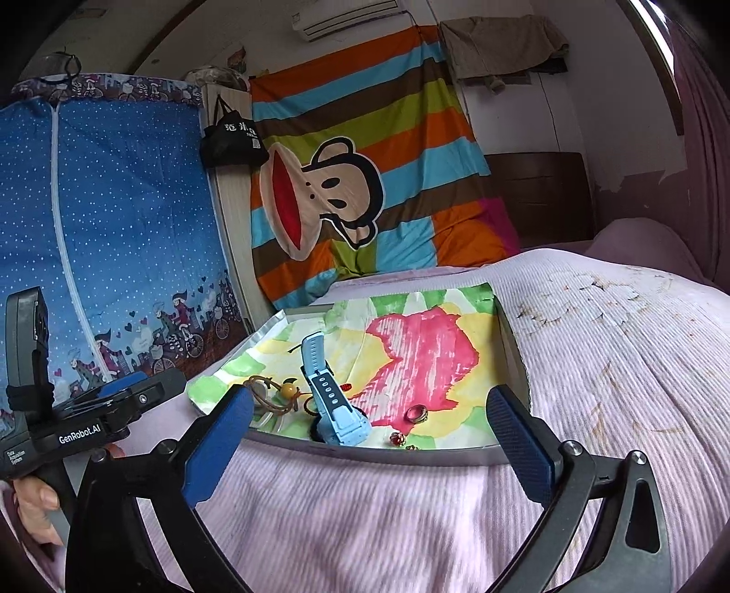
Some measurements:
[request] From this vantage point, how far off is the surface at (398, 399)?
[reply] 27 cm.
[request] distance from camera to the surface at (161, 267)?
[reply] 83 cm.
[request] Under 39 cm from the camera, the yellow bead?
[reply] Yes.
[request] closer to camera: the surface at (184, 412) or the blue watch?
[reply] The blue watch.
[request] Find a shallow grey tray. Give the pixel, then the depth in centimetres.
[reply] (510, 346), 27 cm
